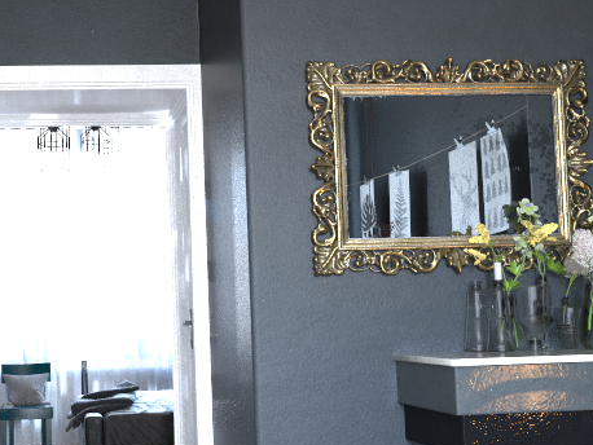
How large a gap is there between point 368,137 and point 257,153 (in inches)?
16.0

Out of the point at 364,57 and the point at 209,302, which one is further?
the point at 209,302

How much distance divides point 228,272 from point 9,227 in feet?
17.4

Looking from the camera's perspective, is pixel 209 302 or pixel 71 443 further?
pixel 71 443

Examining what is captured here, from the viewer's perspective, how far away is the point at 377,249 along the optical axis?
4.15 metres

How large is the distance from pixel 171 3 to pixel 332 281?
180 centimetres

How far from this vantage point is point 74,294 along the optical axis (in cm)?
951

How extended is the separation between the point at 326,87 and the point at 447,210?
0.62m

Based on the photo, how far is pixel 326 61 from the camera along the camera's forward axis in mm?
4208

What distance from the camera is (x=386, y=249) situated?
13.6 feet

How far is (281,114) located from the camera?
4.15 m

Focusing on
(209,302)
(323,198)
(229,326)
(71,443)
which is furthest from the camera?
(71,443)

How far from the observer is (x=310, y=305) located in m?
4.11

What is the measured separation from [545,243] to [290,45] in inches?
46.0

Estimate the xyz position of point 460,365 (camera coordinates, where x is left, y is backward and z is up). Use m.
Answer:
(-0.49, -3.57, -0.44)

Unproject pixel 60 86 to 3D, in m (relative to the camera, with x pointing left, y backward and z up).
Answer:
(1.06, -5.10, 0.62)

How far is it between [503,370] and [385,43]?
132 cm

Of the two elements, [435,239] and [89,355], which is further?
[89,355]

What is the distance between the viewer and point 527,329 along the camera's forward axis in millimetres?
4064

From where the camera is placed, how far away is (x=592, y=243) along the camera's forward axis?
391cm

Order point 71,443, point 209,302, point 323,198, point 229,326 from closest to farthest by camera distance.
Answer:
1. point 323,198
2. point 229,326
3. point 209,302
4. point 71,443

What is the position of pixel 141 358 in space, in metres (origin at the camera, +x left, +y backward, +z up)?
(1.30, -9.54, -1.15)

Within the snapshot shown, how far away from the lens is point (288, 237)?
162 inches
